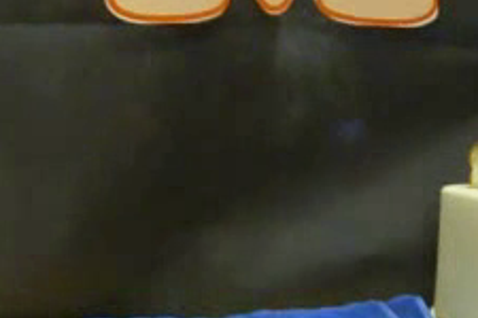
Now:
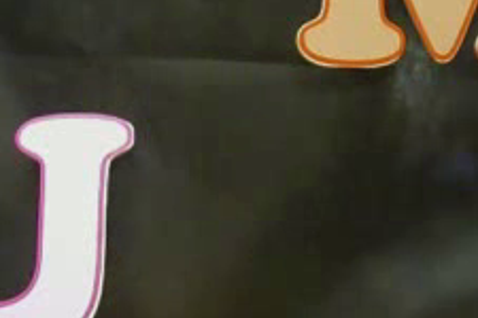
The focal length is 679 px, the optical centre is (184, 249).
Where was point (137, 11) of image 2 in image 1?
out of view
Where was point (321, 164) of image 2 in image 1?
[142, 133]
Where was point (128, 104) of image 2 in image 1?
out of view
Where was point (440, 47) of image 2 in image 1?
out of view
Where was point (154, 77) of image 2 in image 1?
out of view
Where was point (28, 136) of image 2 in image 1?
out of view
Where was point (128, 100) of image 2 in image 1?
out of view
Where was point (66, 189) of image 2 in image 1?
out of view
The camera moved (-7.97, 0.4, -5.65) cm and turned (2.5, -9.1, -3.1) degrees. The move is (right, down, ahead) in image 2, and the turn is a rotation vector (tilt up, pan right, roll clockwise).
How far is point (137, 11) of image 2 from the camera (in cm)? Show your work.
Same point in image 1: out of view, so can't triangulate
Depth ≈ 70.2 cm
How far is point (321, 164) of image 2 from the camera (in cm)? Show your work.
Same point in image 1: (142, 133)
Lens distortion: too large to triangulate
Depth ≈ 73.9 cm
